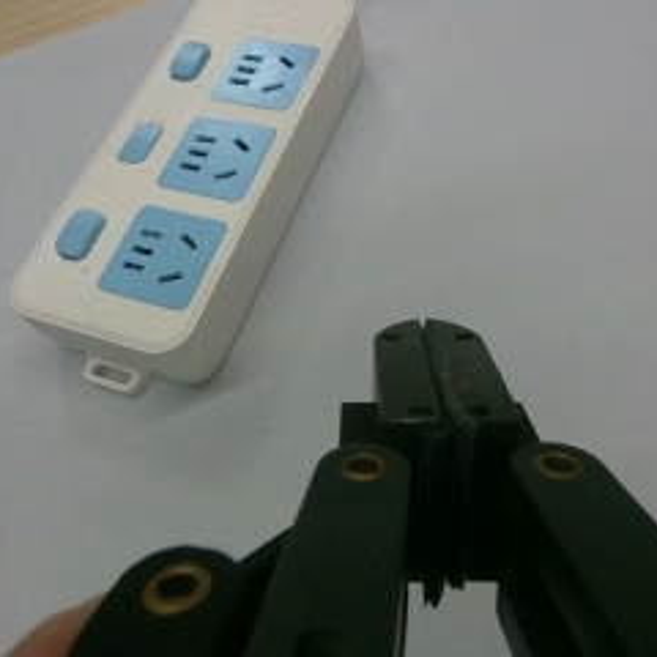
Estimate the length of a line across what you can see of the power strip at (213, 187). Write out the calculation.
Real size ≈ 7.5 cm
Opposite edges: (118, 124), (282, 232)
Size in pixels = sqrt((282 - 118)^2 + (232 - 124)^2) = 196 px
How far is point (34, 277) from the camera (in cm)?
19.5
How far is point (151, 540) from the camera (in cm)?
18.1
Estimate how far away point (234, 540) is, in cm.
17.8
